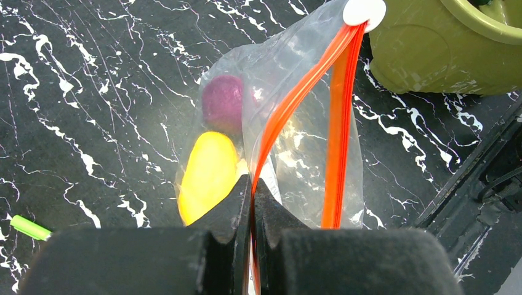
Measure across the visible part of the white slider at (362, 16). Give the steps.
Physical size ~ 1.7 cm
Opposite edges: (343, 16), (383, 16)
Size in the image = 383 - 343 = 40 px
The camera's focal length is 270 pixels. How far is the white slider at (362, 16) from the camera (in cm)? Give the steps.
Distance from the camera = focal length * physical size / size in the image = 270 * 1.7 / 40 = 11.5 cm
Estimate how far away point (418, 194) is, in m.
0.365
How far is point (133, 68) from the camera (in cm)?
35.9
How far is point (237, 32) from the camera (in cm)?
39.0
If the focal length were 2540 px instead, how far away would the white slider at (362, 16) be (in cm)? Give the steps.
Distance from the camera = focal length * physical size / size in the image = 2540 * 1.7 / 40 = 108.0 cm
